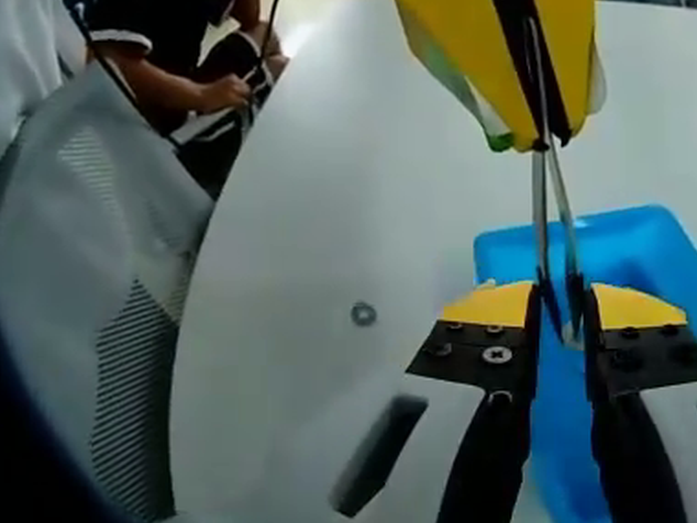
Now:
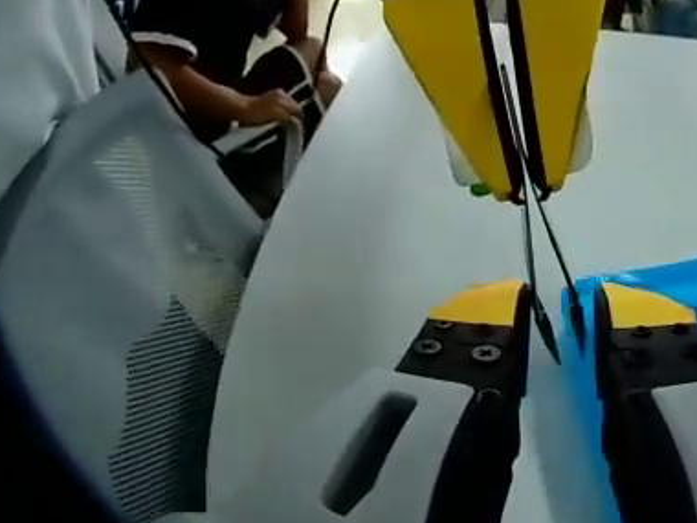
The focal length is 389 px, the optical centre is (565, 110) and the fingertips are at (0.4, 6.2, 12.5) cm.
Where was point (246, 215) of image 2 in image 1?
[201, 200]
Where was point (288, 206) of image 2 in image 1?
[235, 182]
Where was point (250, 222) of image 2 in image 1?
[203, 205]
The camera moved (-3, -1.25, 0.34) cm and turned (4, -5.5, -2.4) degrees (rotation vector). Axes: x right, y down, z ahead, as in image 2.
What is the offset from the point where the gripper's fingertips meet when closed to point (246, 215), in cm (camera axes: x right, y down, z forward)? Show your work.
Same point in image 1: (201, 200)
Lens distortion: too large to triangulate
Estimated depth ≈ 21.5 cm
Right of the camera ≈ -24.4 cm
Down from the camera ≈ 8.1 cm
From the fingertips = (right, down, depth) − fingertips = (-24.4, 8.1, 21.5) − (0.4, 6.2, 12.5) = (-24.8, 1.9, 9.0) cm
Would the fingertips close on that exact spot? no
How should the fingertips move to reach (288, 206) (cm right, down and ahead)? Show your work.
Same point in image 1: (235, 182)
Lens distortion: too large to triangulate
Estimated depth ≈ 25.5 cm
Right of the camera ≈ -22.8 cm
Down from the camera ≈ 8.0 cm
From the fingertips = (right, down, depth) − fingertips = (-22.8, 8.0, 25.5) − (0.4, 6.2, 12.5) = (-23.2, 1.8, 13.0) cm
Would the fingertips close on that exact spot? no
